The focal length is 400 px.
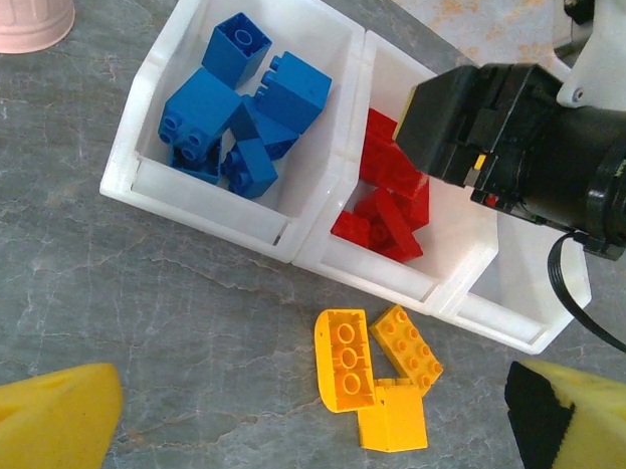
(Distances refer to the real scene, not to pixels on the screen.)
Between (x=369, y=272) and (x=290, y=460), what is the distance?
12.8 cm

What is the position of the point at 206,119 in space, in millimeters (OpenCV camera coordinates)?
(-62, -67, 228)

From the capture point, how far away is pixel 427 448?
29.0 centimetres

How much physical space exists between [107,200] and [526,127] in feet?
0.78

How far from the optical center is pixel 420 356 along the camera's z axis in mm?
303

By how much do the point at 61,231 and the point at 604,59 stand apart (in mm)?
288

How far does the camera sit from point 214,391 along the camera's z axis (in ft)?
0.77

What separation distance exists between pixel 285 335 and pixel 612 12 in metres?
0.24

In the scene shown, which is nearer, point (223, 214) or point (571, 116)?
point (571, 116)

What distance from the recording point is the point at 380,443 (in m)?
0.25

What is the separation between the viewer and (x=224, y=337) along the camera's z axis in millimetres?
247

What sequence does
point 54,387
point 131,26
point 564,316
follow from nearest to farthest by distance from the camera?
point 54,387, point 131,26, point 564,316

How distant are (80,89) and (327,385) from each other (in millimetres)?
252

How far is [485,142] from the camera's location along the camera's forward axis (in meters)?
0.19

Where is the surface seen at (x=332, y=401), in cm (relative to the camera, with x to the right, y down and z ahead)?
(1.2, 10.5, 24.7)

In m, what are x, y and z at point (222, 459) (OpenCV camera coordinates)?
(-0.052, 0.129, 0.223)

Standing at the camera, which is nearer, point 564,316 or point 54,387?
point 54,387

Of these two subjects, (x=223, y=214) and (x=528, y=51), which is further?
(x=528, y=51)

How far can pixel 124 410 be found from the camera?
0.21 metres

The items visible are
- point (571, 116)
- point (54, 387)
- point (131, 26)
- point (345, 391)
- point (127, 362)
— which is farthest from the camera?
point (131, 26)

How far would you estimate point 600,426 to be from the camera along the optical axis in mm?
65

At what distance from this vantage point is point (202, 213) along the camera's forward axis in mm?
230

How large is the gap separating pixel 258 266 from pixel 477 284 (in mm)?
220
